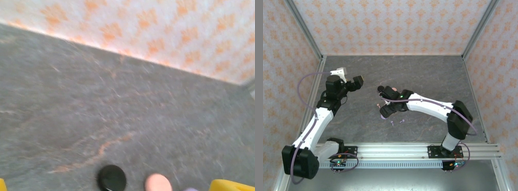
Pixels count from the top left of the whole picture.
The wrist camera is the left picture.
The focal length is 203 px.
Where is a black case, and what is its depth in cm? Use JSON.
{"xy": [112, 179], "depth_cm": 31.4}
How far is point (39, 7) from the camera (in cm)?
43.4
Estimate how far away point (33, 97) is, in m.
0.36
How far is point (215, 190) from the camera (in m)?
0.09
